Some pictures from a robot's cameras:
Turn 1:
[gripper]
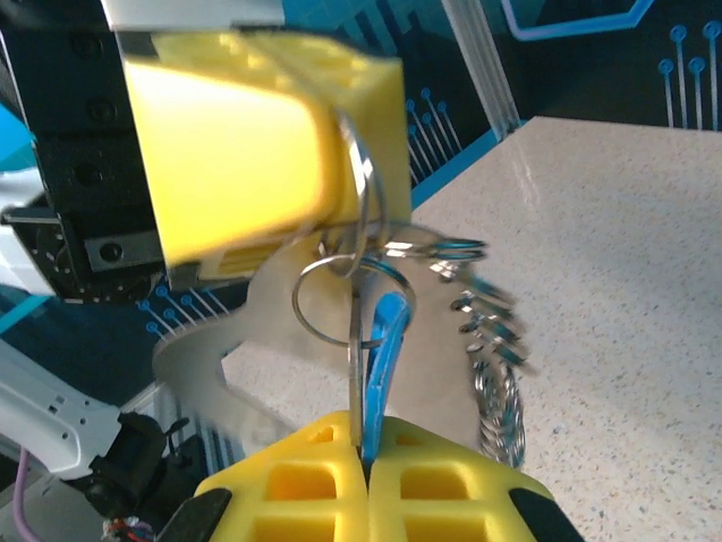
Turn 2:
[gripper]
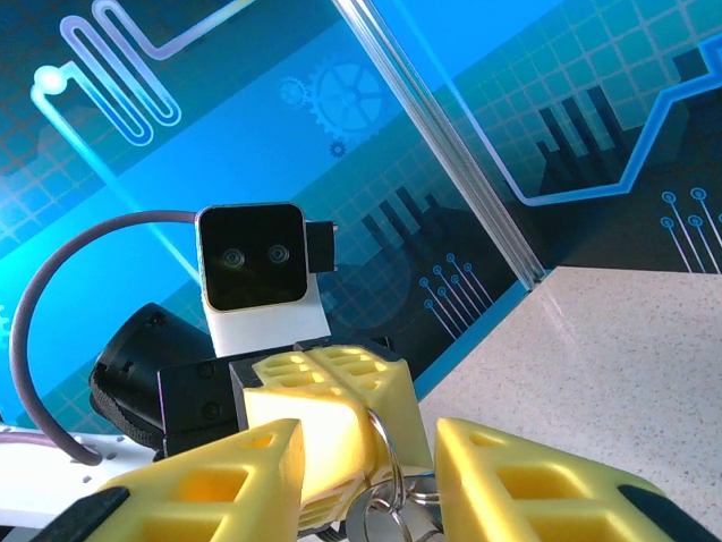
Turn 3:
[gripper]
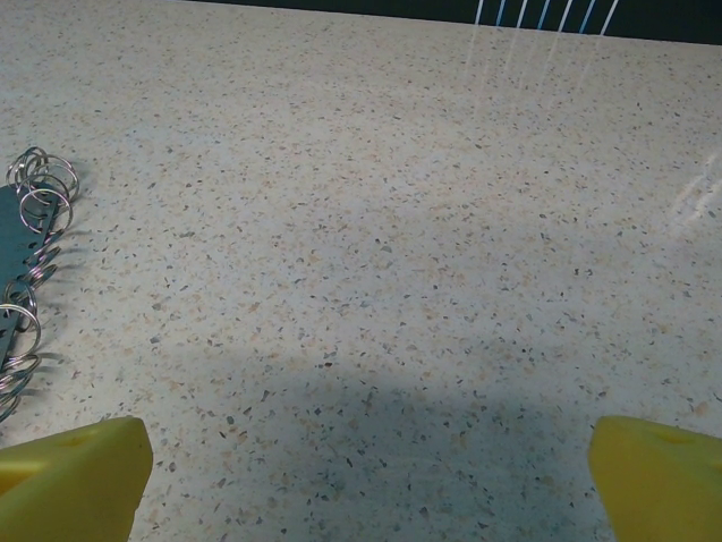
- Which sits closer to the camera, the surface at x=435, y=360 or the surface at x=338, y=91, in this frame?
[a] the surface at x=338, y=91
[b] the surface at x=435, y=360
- b
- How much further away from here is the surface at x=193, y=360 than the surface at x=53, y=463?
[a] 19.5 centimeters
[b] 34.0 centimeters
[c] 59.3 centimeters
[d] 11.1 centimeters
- d
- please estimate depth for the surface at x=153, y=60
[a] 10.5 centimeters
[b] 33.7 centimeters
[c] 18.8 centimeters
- b
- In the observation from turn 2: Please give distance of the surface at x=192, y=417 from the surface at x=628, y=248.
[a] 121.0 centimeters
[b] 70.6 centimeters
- b
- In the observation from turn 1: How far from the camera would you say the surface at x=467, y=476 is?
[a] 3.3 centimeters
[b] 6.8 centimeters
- b
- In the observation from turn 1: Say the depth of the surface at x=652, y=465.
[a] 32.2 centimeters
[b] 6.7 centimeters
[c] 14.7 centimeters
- a
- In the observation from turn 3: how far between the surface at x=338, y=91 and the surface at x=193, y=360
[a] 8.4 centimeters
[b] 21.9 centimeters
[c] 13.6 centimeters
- b
